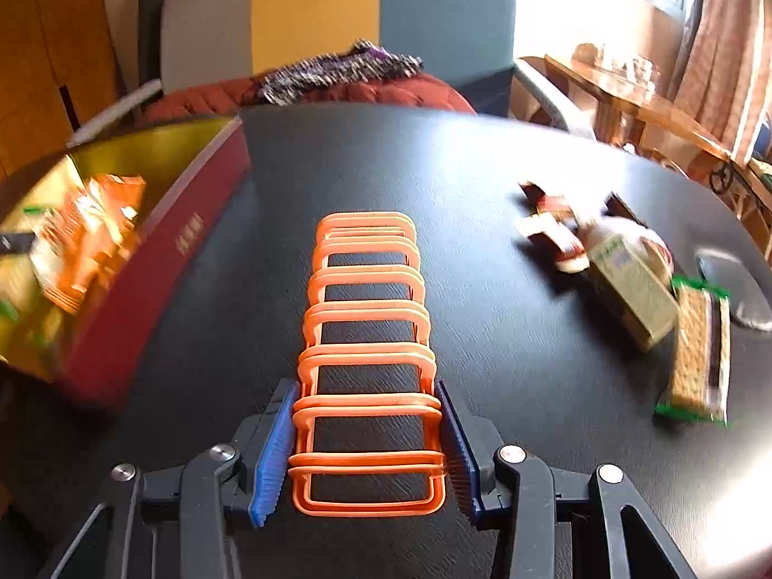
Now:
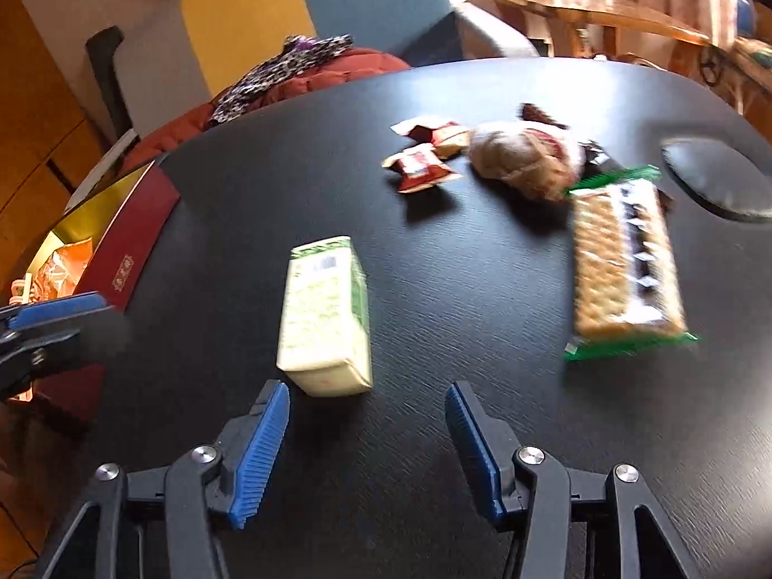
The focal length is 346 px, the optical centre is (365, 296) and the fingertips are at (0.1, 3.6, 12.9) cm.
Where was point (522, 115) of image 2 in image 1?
[609, 206]
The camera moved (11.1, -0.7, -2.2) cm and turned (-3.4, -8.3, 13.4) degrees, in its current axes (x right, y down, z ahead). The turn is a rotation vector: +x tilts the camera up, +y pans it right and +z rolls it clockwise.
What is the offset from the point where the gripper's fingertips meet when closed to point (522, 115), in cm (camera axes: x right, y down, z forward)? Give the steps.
In image 1: (609, 206)
Lens distortion: too large to triangulate
Depth ≈ 24.6 cm
Right of the camera ≈ 13.5 cm
Down from the camera ≈ -15.7 cm
Offset = (right, down, depth) − fingertips = (13.5, -15.7, 24.6) − (0.1, 3.6, 12.9) = (13.4, -19.3, 11.7) cm
Is that point where the fingertips would close? no
